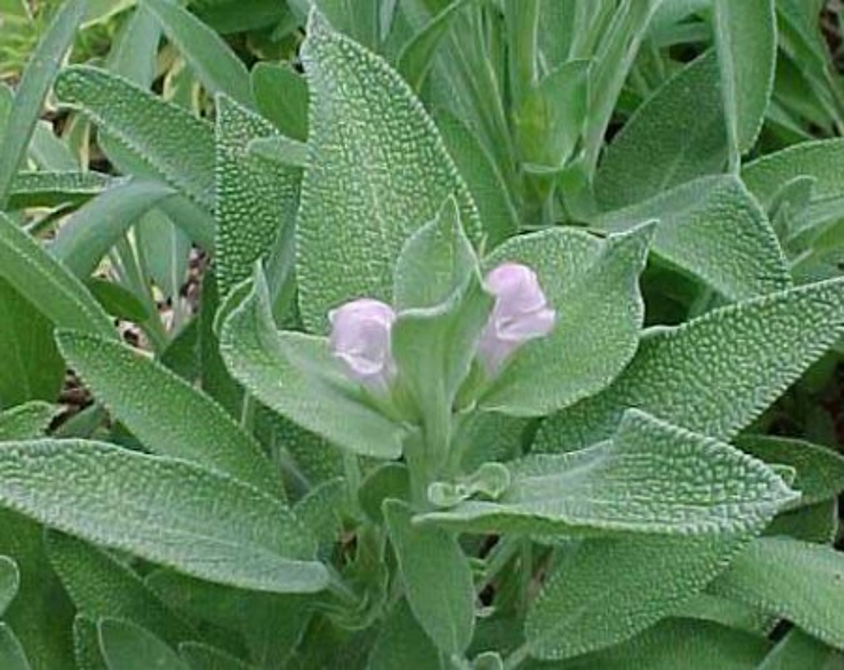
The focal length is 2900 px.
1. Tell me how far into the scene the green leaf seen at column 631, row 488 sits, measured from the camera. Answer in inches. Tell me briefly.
About 21.2 inches.
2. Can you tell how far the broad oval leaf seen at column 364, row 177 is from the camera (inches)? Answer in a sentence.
The broad oval leaf seen at column 364, row 177 sits about 23.3 inches away.
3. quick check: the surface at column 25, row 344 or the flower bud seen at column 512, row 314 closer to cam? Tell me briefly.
Going with the flower bud seen at column 512, row 314.
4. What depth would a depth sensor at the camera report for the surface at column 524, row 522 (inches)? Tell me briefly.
Looks like 20.8 inches.
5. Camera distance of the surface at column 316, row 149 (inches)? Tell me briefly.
Roughly 23.2 inches from the viewpoint.
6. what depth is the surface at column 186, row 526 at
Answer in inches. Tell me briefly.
Close to 22.5 inches.
